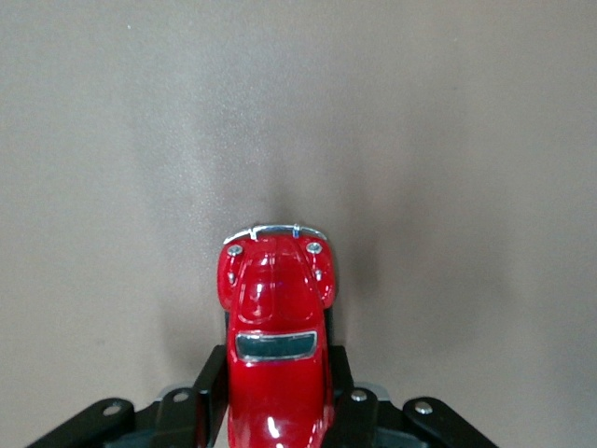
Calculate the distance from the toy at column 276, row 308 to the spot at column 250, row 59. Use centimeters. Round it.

Around 10 cm, point to point.

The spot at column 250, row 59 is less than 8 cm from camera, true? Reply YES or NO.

NO.

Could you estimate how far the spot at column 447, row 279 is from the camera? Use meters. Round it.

I'd estimate 0.16 m.

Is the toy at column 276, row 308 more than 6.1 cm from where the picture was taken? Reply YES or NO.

YES.

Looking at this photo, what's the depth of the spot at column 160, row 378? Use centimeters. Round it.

Depth: 16 cm.

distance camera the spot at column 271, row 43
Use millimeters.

It's 143 mm away.

